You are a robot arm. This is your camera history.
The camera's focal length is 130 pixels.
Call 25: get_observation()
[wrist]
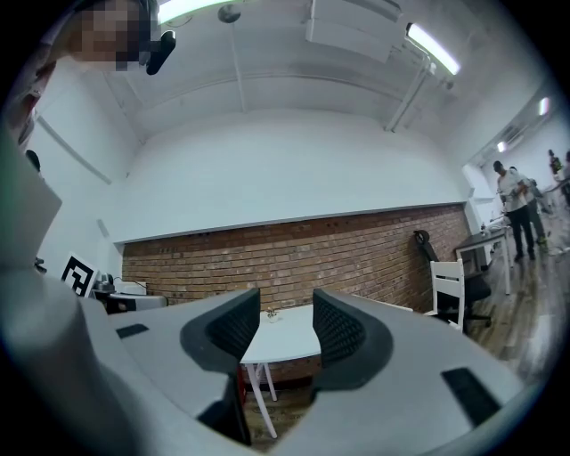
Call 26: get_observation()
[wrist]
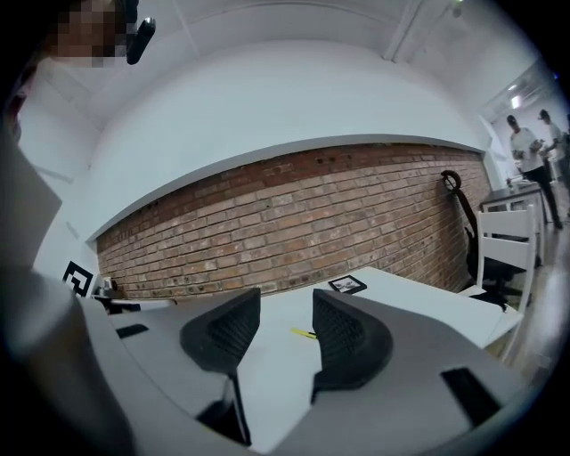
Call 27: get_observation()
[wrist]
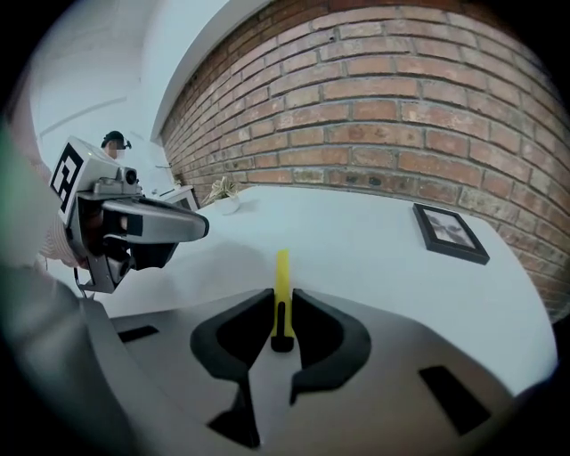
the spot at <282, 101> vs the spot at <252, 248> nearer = spot at <252, 248>
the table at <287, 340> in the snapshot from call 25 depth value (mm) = 489
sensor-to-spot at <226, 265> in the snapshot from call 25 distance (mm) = 1025
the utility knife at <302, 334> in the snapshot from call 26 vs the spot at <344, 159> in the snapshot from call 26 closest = utility knife at <302, 334> in the snapshot from call 26
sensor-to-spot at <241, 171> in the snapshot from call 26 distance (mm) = 700
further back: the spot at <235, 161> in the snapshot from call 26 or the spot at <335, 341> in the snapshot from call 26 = spot at <235, 161> in the snapshot from call 26
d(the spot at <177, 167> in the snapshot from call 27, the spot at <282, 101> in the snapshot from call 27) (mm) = 1326
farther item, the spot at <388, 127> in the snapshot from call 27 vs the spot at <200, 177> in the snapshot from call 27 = spot at <200, 177> in the snapshot from call 27
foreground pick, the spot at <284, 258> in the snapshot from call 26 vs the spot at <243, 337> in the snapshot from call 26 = spot at <243, 337> in the snapshot from call 26
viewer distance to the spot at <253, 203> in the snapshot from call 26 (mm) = 680
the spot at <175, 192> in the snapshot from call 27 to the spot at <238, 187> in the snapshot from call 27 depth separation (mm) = 265
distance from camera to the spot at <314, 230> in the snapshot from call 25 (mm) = 1153
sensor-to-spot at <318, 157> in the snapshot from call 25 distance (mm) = 1250
